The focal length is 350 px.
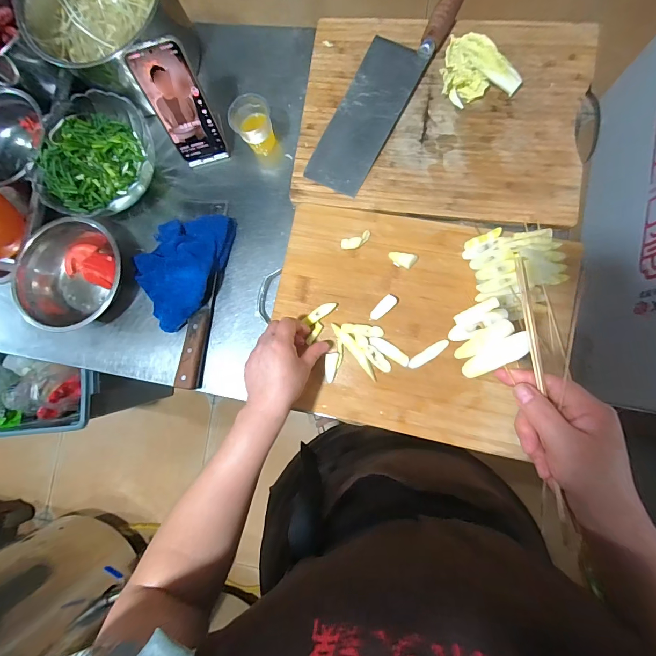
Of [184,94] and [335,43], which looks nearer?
[184,94]

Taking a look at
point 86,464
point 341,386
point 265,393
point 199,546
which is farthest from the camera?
point 86,464

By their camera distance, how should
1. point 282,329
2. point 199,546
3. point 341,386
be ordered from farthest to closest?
point 341,386
point 282,329
point 199,546

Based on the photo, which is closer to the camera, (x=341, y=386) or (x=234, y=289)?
(x=341, y=386)

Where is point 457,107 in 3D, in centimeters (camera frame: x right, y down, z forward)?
(18.9, -32.2, 51.2)

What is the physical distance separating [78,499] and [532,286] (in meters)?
1.808

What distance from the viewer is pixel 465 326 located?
322 millimetres

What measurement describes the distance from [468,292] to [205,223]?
39.6cm

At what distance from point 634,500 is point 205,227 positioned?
570mm

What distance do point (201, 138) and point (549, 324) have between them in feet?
1.871

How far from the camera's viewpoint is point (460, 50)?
507 millimetres

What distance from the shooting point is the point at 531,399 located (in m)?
0.292

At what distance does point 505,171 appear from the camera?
49.1 cm

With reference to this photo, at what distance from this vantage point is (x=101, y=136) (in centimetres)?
56.4

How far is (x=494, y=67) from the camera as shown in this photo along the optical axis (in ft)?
1.577

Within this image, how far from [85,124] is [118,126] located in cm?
5.0

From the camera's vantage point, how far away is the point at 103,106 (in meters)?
0.549

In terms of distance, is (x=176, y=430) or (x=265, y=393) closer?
(x=265, y=393)

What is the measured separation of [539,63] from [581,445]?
531 mm

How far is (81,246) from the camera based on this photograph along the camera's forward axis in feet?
1.858

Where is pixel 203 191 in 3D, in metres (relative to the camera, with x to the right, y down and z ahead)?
(-0.205, -0.224, 0.578)

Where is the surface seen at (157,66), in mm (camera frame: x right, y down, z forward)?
(-223, -342, 459)

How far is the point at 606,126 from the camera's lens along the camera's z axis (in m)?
1.187
